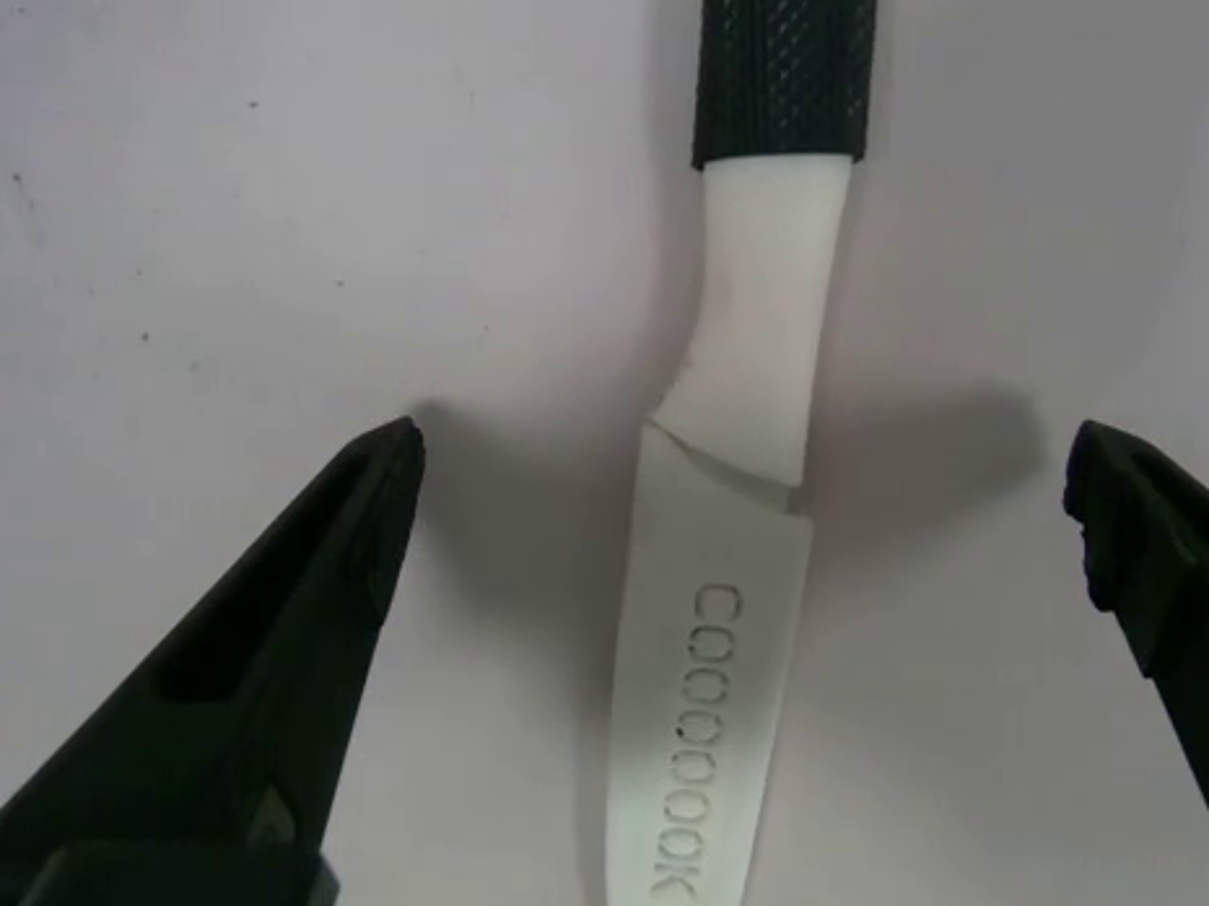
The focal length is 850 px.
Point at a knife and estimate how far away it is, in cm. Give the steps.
Location: (722, 528)
Edges: (642, 444), (802, 465)
Size in pixels = √((802 − 642)² + (465 − 444)²) = 161 px
Real size ≈ 2.3 cm
Depth = focal length × real size / size in pixels = 850 × 2.3 / 161 = 12.1 cm
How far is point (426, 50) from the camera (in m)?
0.115
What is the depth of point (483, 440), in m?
0.131
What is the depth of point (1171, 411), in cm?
13.1
